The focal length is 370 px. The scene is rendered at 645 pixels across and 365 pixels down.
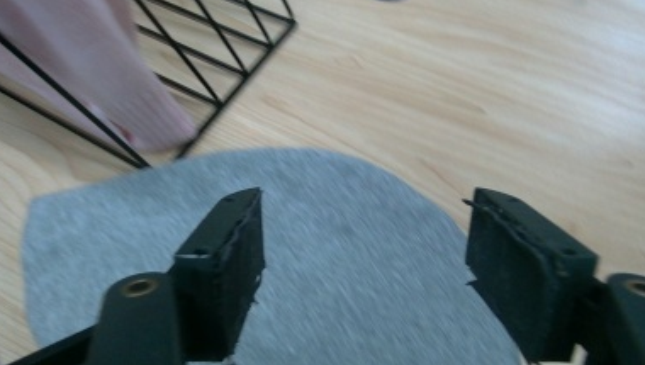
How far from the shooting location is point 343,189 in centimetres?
21.8

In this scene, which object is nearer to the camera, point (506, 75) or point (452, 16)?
point (506, 75)

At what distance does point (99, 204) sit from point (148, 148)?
4.3 centimetres

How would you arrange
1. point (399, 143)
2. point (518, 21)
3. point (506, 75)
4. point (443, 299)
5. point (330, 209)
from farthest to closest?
point (518, 21) > point (506, 75) > point (399, 143) > point (330, 209) > point (443, 299)

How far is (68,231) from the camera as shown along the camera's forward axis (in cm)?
20.6

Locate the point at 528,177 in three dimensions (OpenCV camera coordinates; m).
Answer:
(0.129, -0.003, 0.226)

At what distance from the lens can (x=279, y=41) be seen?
0.919 feet

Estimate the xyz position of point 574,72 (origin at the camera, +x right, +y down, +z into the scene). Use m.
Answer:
(0.186, -0.081, 0.265)

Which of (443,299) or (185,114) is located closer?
(443,299)

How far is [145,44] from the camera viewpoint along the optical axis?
28.2 centimetres

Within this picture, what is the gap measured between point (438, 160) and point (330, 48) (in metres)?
0.120

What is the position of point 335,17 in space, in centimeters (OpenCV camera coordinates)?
(1.0, -13.1, 29.5)

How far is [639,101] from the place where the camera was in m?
0.252

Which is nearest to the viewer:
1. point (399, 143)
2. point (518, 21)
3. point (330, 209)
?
point (330, 209)

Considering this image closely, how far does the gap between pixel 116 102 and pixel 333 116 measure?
0.127 m

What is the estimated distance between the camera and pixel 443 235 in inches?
8.10

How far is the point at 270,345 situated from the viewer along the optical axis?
184 mm

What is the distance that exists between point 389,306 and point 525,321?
123 mm

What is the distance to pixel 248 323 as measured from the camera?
0.189m

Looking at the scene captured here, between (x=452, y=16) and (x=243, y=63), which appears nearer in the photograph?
(x=243, y=63)

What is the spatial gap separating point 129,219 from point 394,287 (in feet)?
0.508

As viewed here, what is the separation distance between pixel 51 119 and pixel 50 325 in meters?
0.135

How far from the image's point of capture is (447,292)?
0.629 ft
